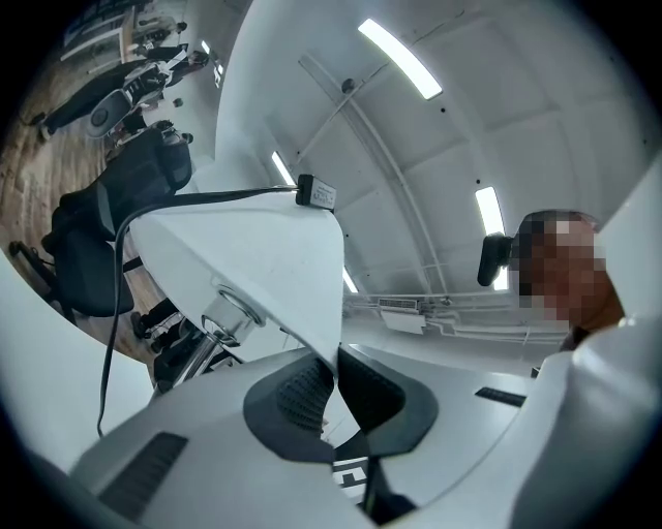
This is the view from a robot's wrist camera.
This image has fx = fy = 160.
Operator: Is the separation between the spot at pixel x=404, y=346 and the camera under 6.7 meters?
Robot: yes
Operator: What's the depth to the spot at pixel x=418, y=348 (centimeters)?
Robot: roughly 263.2 centimeters
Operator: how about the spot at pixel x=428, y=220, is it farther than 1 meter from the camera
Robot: yes
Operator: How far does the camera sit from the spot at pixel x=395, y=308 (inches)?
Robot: roughly 115.4 inches
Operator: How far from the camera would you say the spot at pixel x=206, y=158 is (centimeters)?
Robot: roughly 285.4 centimeters
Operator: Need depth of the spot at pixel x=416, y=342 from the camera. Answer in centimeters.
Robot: roughly 278.0 centimeters
